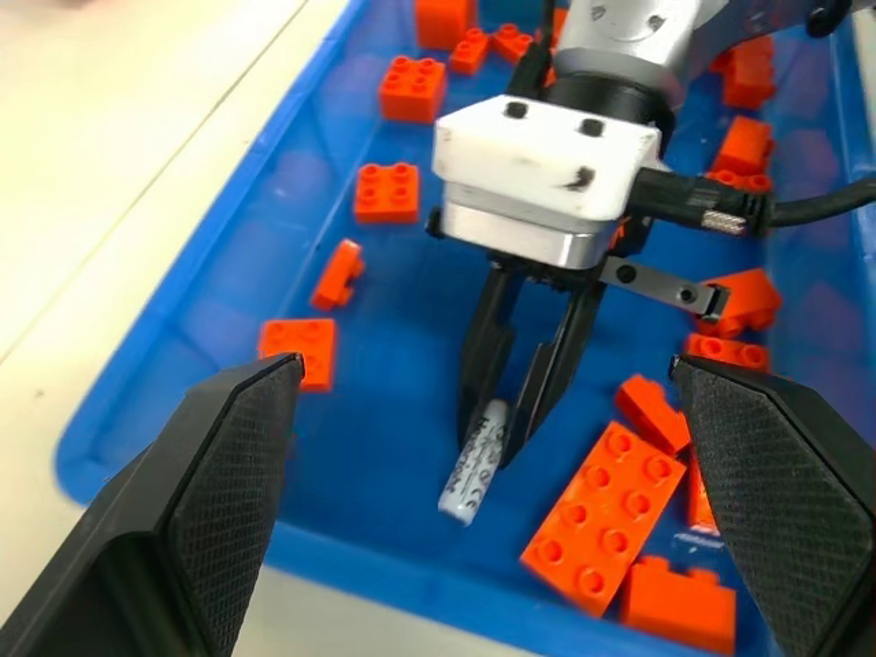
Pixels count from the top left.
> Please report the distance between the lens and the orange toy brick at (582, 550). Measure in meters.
Somewhere near 0.173 meters.
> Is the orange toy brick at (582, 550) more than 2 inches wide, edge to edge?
no
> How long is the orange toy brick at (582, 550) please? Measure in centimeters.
5.9 centimeters or so.
